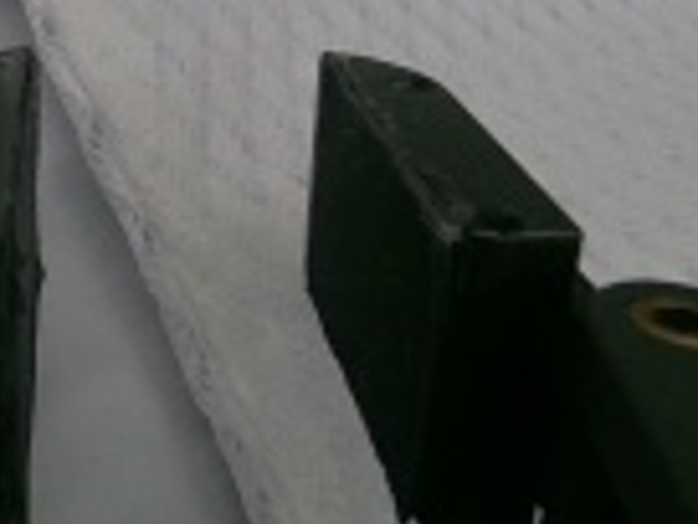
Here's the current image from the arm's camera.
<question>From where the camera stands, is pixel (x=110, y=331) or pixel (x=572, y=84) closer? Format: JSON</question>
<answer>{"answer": "pixel (x=110, y=331)"}</answer>
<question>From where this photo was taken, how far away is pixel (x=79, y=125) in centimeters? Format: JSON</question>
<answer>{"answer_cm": 10.9}</answer>
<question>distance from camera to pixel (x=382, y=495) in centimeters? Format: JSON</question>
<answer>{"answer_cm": 11.0}</answer>
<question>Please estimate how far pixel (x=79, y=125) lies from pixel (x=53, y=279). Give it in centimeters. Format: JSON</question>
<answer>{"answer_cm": 1.7}</answer>
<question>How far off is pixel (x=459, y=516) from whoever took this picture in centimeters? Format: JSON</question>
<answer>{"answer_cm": 8.6}</answer>
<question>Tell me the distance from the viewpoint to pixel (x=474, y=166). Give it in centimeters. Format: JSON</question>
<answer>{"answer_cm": 8.5}</answer>
